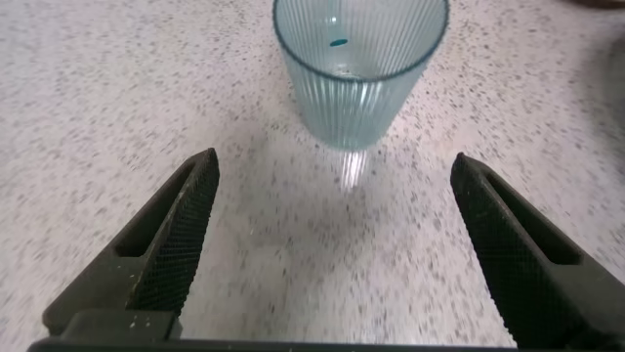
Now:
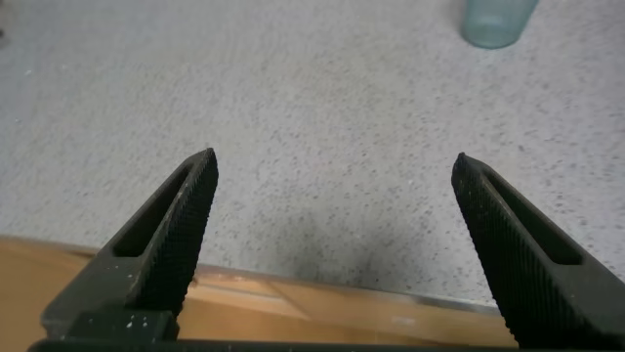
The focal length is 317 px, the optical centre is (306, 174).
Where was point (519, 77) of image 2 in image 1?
[398, 207]
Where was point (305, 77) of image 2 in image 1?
[60, 255]
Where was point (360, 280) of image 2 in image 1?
out of view
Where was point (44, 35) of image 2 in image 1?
out of view
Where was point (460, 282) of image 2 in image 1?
out of view
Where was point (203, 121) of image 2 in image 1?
out of view
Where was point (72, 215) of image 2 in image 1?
out of view
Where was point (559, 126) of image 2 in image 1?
[463, 304]
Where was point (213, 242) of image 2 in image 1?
out of view
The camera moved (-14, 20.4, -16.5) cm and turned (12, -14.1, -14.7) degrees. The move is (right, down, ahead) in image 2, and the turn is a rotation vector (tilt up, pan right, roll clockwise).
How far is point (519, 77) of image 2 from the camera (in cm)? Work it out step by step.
In image 1: (398, 207)
Lens distortion: small
Corrected for the turn = (398, 207) rotated by (-12, 14.1, 14.7) degrees = (475, 322)
Disparity in y = 322 − 77 = 245 px
Pixels from centre = 322 − 174 = 148 px
Depth = (focal length × move down − pixels from centre × move ahead) ÷ disparity = (317 × 20.4 − 148 × (-16.5)) ÷ 245 = (6466.8 − (-2442)) ÷ 245 = 8908.8 ÷ 245 = 36.4 cm
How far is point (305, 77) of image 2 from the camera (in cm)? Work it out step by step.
In image 1: (60, 255)
Lens distortion: small
Corrected for the turn = (60, 255) rotated by (-12, 14.1, 14.7) degrees = (139, 260)
Disparity in y = 260 − 77 = 183 px
Pixels from centre = 260 − 174 = 86 px
Depth = (focal length × move down − pixels from centre × move ahead) ÷ disparity = (317 × 20.4 − 86 × (-16.5)) ÷ 183 = (6466.8 − (-1419)) ÷ 183 = 7885.8 ÷ 183 = 43.1 cm
